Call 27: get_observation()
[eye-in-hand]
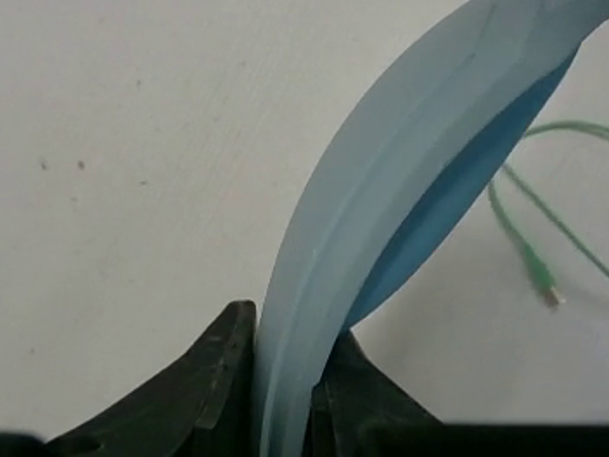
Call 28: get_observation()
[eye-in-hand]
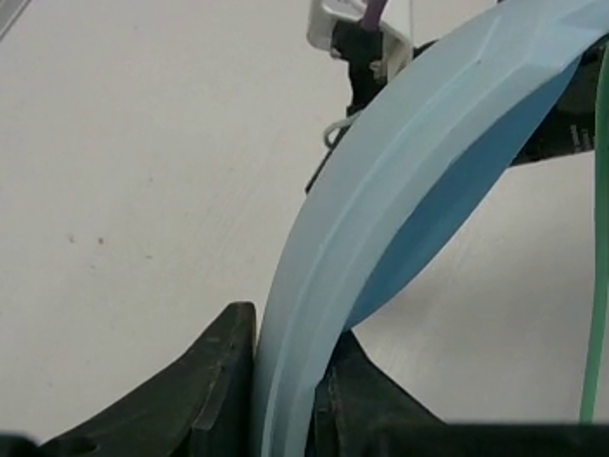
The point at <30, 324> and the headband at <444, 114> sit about 55.3 centimeters from each other.
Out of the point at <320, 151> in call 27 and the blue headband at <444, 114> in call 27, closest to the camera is the blue headband at <444, 114> in call 27.
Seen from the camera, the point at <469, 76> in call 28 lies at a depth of 10.2 centimeters.
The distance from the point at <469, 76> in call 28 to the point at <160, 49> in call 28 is 60.1 centimeters.
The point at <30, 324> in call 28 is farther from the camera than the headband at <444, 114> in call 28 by 47.9 centimeters.
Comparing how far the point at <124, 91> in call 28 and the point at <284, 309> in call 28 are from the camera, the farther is the point at <124, 91> in call 28.
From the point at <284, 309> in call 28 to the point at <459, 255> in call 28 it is 48.9 centimeters.
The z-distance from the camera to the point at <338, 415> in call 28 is 8.4 centimeters.
